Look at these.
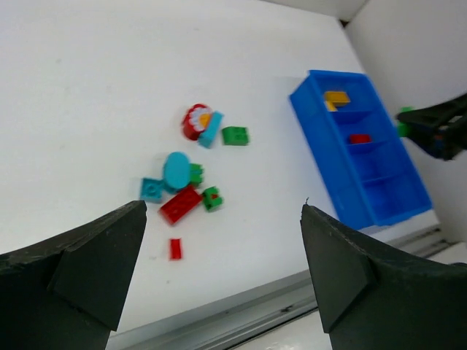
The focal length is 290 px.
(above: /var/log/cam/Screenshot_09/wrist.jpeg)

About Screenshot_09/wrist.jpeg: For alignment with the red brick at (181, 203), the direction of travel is left.
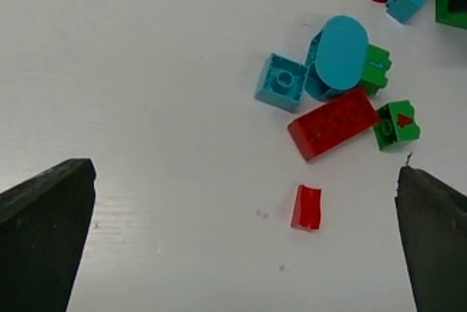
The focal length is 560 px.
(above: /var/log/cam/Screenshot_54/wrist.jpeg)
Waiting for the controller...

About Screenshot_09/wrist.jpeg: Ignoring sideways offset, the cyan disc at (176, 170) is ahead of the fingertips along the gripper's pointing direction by 20.9 cm.
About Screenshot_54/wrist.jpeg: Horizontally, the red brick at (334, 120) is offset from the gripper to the right.
